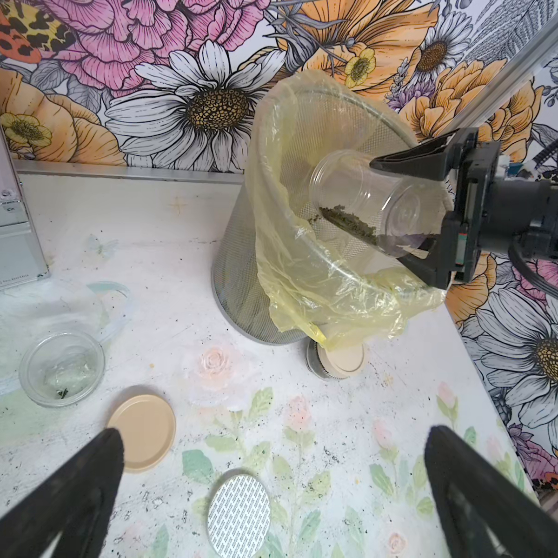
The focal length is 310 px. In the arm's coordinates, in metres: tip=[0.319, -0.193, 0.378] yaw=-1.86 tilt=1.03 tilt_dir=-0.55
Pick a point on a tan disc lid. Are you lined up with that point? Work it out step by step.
Tan disc lid: at (144, 421)
Where the gripper would land if lowered straight down: (166, 454)
Gap right in the image ≈ -0.031 m
Gap up in the image ≈ 0.033 m
Image right, in the arm's axes = (cos(yaw), sin(yaw)) = (cos(-1.86), sin(-1.86)) = (-0.285, -0.958)
Image up, in the arm's axes = (-sin(yaw), cos(yaw)) = (0.958, -0.285)
Move = gap right · image right + gap up · image up = -0.031 · (-0.285, -0.958) + 0.033 · (0.958, -0.285) = (0.040, 0.020) m
Target = tip + move = (0.319, -0.193) + (0.040, 0.020) = (0.359, -0.173) m
Distance to move = √(0.040² + 0.020²) = 0.045 m
Lined up (within 0.02 m)? 0.045 ≥ 0.02, so no
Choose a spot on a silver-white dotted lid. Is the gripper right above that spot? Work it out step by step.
Silver-white dotted lid: at (240, 504)
Where the gripper would land if lowered straight down: (166, 454)
Gap right in the image ≈ 0.099 m
Gap up in the image ≈ -0.053 m
Image right, in the arm's axes = (cos(yaw), sin(yaw)) = (cos(-1.86), sin(-1.86)) = (-0.285, -0.958)
Image up, in the arm's axes = (-sin(yaw), cos(yaw)) = (0.958, -0.285)
Move = gap right · image right + gap up · image up = 0.099 · (-0.285, -0.958) + (-0.053) · (0.958, -0.285) = (-0.079, -0.080) m
Target = tip + move = (0.319, -0.193) + (-0.079, -0.080) = (0.240, -0.273) m
Distance to move = √((-0.079)² + (-0.080)²) = 0.112 m
Lined up (within 0.02 m)? 0.112 ≥ 0.02, so no
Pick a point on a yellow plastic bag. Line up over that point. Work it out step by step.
Yellow plastic bag: at (342, 305)
Where the gripper would land if lowered straight down: (166, 454)
Gap right in the image ≈ 0.114 m
Gap up in the image ≈ 0.110 m
Image right, in the arm's axes = (cos(yaw), sin(yaw)) = (cos(-1.86), sin(-1.86)) = (-0.285, -0.958)
Image up, in the arm's axes = (-sin(yaw), cos(yaw)) = (0.958, -0.285)
Move = gap right · image right + gap up · image up = 0.114 · (-0.285, -0.958) + 0.110 · (0.958, -0.285) = (0.073, -0.141) m
Target = tip + move = (0.319, -0.193) + (0.073, -0.141) = (0.392, -0.334) m
Distance to move = √(0.073² + (-0.141)²) = 0.159 m
Lined up already (within 0.02 m)? 0.159 ≥ 0.02, so no
